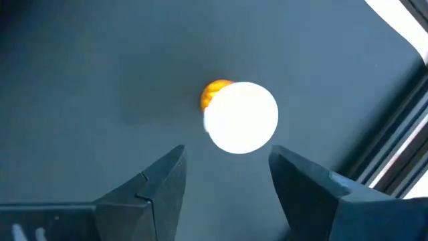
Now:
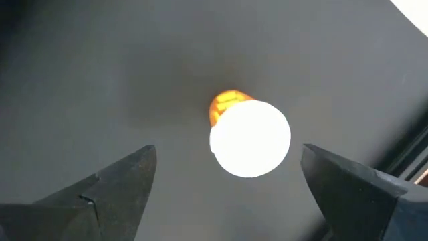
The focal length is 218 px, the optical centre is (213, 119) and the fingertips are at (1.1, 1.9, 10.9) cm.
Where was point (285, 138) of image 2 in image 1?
[272, 116]
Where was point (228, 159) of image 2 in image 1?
[222, 137]
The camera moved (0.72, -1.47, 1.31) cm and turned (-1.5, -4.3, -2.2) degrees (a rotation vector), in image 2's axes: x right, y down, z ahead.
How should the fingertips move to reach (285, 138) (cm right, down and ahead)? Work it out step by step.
Match in image 1: (272, 116)
Lens distortion: small
With the camera's turn undone = (272, 116) rotated by (1.5, 4.3, 2.2) degrees = (290, 113)
Disparity in y = 113 - 138 = -25 px
Pixels from centre = 113 - 119 = -6 px
Depth = (focal length * move down - pixels from centre * move ahead) / disparity = (218 * (-1.47) - (-6) * 1.31) / (-25) = (-320.46 - (-7.86)) / (-25) = -312.6 / (-25) = 12.5 cm
Right of the camera = (x - centre x) * depth / focal length = (285 - 213) * 12.5 / 218 = 4.1 cm
Down from the camera = (y - centre y) * depth / focal length = (138 - 119) * 12.5 / 218 = 1.1 cm
Offset = (right, down, depth) - fingertips = (4.1, 1.1, 12.5) - (1.1, 1.9, 10.9) = (3.0, -0.8, 1.6) cm
Would the fingertips close on that exact spot? no
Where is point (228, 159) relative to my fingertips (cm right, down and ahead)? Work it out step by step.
Match in image 1: (222, 137)
Lens distortion: small
With the camera's turn undone = (222, 137) rotated by (1.5, 4.3, 2.2) degrees = (238, 132)
Disparity in y = 132 - 159 = -27 px
Pixels from centre = 132 - 119 = 13 px
Depth = (focal length * move down - pixels from centre * move ahead) / disparity = (218 * (-1.47) - 13 * 1.31) / (-27) = (-320.46 - 17.03) / (-27) = -337.49 / (-27) = 12.5 cm
Right of the camera = (x - centre x) * depth / focal length = (228 - 213) * 12.5 / 218 = 0.9 cm
Down from the camera = (y - centre y) * depth / focal length = (159 - 119) * 12.5 / 218 = 2.3 cm
Offset = (right, down, depth) - fingertips = (0.9, 2.3, 12.5) - (1.1, 1.9, 10.9) = (-0.2, 0.4, 1.6) cm
Would the fingertips close on that exact spot? maybe
